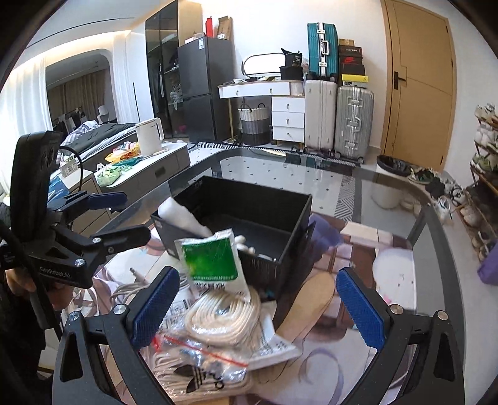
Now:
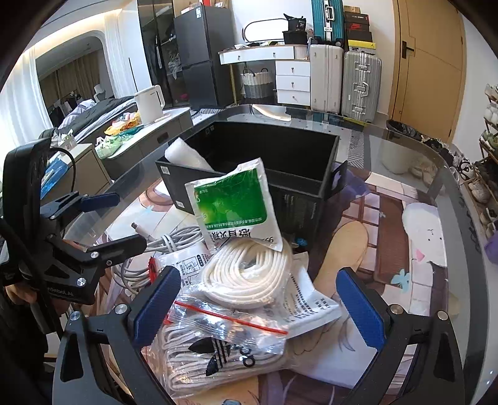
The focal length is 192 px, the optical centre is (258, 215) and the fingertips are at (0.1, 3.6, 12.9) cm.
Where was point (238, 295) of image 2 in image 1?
[212, 334]
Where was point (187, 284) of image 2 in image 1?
[174, 323]
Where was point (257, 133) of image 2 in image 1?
[240, 191]
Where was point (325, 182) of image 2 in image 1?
[289, 245]
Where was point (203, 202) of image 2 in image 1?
[188, 258]
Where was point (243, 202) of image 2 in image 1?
[219, 262]
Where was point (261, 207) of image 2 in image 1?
[233, 268]
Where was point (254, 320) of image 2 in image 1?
[224, 354]
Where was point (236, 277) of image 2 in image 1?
[212, 320]
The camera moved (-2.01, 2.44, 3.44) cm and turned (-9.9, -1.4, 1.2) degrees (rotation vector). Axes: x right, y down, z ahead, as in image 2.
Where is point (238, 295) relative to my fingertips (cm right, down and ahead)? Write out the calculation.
In image 1: (212, 334)
Lens distortion: too large to triangulate
Depth by eye ≈ 11.4 cm
Right of the camera ≈ -1.3 cm
Down from the camera ≈ 5.0 cm
From the fingertips = (right, down, depth) - fingertips = (-1.3, 5.0, 11.4) - (0.1, 3.6, 12.9) = (-1.4, 1.4, -1.5) cm
Between the fingers? yes
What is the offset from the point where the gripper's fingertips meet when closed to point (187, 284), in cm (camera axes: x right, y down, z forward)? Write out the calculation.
In image 1: (174, 323)
Lens distortion: too large to triangulate
Depth by eye ≈ 13.9 cm
Right of the camera ≈ -5.7 cm
Down from the camera ≈ 5.5 cm
From the fingertips = (right, down, depth) - fingertips = (-5.7, 5.5, 13.9) - (0.1, 3.6, 12.9) = (-5.8, 1.9, 1.0) cm
Between the fingers? no
